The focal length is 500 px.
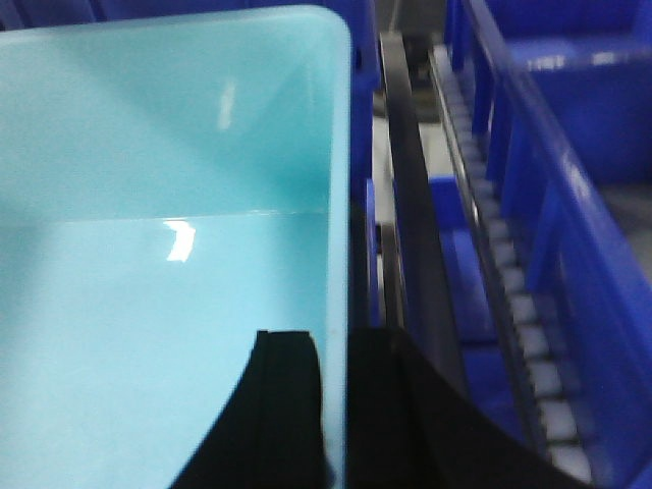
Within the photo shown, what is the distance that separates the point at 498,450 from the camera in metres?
0.07

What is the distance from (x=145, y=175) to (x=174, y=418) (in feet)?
0.34

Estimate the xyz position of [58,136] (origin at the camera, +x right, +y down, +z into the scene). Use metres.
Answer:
(-0.113, -0.039, 0.216)

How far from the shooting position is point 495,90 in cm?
53.8

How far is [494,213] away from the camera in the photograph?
58.3cm

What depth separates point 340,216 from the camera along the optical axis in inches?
6.12

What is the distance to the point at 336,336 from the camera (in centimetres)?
11.3

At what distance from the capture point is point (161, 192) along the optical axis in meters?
0.22

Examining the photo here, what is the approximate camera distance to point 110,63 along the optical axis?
0.22m

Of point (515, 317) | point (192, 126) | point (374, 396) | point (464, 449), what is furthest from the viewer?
point (515, 317)

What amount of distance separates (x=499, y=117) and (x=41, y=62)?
46.2 cm

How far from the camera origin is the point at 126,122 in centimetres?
21.6

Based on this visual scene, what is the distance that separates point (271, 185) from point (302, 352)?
13.2 centimetres

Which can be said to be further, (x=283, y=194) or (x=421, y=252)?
(x=421, y=252)

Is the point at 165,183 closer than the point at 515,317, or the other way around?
the point at 165,183

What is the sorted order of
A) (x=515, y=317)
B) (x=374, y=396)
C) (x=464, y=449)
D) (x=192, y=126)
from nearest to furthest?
(x=464, y=449) → (x=374, y=396) → (x=192, y=126) → (x=515, y=317)

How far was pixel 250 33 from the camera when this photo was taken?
0.705 feet

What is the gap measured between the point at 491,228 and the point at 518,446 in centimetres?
52.0

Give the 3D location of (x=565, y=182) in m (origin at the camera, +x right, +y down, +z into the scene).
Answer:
(0.159, -0.030, 0.340)

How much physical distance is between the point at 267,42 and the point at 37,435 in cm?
18.7

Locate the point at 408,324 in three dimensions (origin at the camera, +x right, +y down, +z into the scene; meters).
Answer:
(0.067, 0.080, 0.420)

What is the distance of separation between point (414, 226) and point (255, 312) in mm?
330

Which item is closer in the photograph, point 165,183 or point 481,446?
point 481,446
